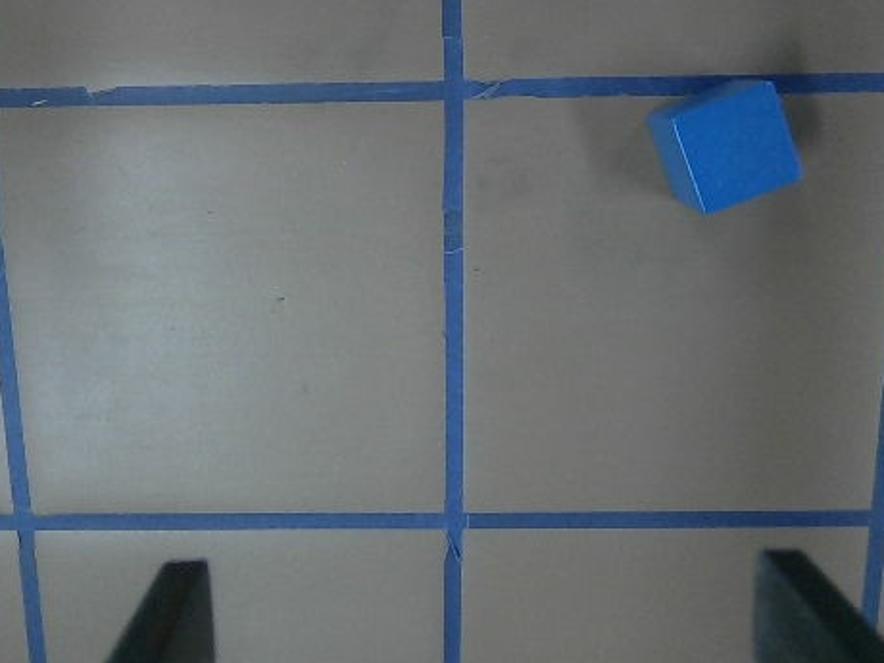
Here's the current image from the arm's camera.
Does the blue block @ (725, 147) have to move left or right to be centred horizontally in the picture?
left
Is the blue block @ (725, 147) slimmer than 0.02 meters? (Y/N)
N
